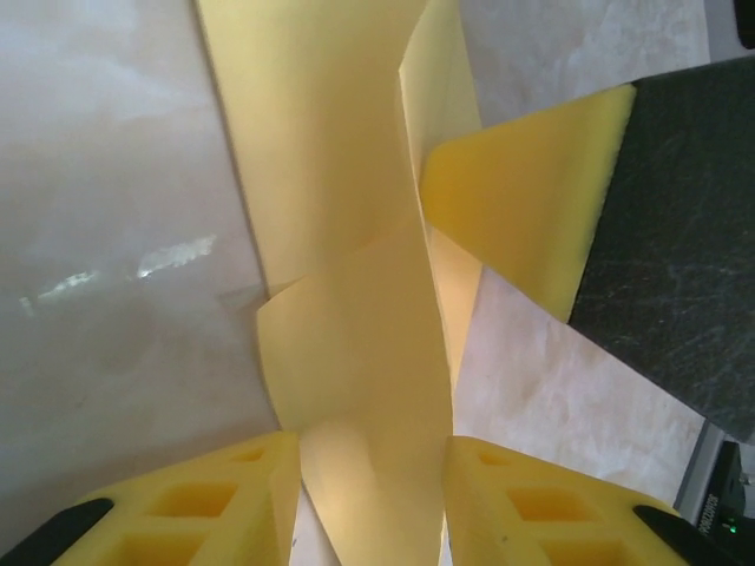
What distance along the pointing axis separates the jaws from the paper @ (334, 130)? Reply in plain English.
The along-axis distance from the fingertips to the paper @ (334, 130) works out to 3.9 cm.
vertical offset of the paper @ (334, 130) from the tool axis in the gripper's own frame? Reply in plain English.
The gripper's vertical error to the paper @ (334, 130), expressed in its own frame, is 5.8 cm up.
